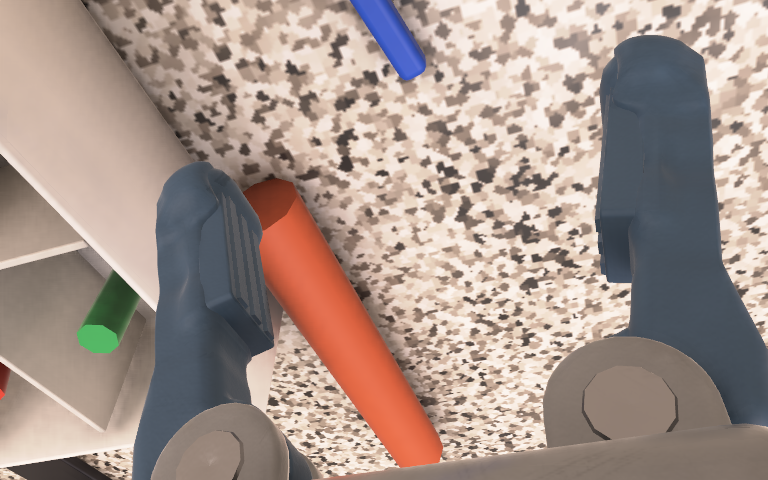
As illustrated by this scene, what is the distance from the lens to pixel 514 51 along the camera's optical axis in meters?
0.202

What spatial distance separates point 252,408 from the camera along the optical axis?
7.8 cm

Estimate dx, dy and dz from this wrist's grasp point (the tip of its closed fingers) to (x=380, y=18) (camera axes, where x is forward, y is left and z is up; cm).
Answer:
(6.3, 0.7, 4.9)

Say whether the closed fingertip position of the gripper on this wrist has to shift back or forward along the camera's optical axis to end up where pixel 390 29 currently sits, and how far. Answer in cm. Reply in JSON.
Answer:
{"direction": "forward", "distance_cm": 6.5}

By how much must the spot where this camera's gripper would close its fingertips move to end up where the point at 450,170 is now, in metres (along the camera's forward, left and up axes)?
(0.117, -0.021, 0.009)

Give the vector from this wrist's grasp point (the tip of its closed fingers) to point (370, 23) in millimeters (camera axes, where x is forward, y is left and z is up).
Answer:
(64, 10, 48)

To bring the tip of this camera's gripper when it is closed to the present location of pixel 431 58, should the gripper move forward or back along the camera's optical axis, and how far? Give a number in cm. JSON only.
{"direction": "forward", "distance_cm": 8.3}

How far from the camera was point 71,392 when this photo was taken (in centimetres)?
25.0

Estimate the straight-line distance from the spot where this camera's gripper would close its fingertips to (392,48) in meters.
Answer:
0.081

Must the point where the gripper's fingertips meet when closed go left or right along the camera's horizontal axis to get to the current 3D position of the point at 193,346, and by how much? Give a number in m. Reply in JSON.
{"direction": "left", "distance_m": 0.035}

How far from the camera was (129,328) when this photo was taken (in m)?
0.292

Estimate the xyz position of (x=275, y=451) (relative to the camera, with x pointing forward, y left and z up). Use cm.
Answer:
(7.3, 1.3, -2.6)

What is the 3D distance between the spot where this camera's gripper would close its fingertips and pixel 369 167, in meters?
0.118

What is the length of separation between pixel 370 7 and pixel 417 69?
26 mm

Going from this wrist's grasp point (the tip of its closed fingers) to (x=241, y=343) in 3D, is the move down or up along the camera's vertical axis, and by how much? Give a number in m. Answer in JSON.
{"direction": "down", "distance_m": 0.037}

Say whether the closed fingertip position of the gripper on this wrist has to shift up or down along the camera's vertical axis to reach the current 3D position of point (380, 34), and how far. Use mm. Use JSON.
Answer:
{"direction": "up", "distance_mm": 46}

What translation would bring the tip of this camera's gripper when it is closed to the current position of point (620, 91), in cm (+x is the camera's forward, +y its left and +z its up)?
(-2.5, -3.3, 0.5)

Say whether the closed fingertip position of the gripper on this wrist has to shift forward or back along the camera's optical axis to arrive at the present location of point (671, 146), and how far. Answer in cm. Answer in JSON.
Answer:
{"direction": "back", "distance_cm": 3.3}
